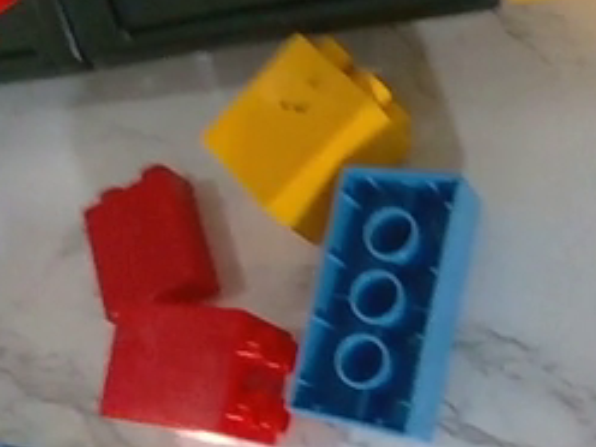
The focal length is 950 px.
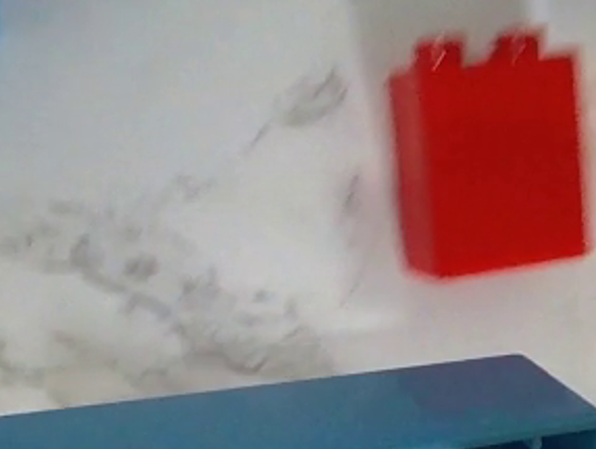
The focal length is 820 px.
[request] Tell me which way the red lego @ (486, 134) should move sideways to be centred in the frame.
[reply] left
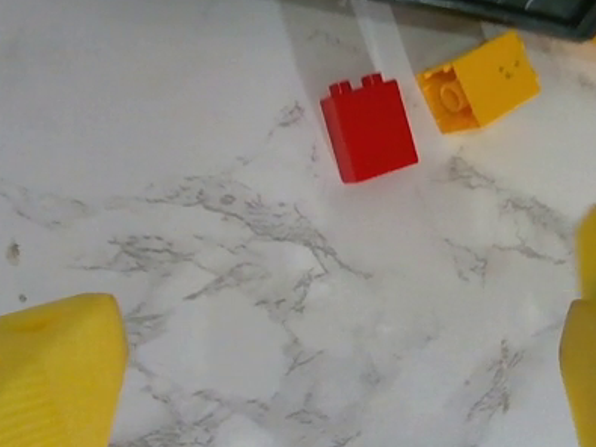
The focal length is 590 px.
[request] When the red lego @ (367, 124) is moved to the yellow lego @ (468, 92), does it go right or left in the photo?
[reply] right
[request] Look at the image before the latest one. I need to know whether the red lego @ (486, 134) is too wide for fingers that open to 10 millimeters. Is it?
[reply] Yes.
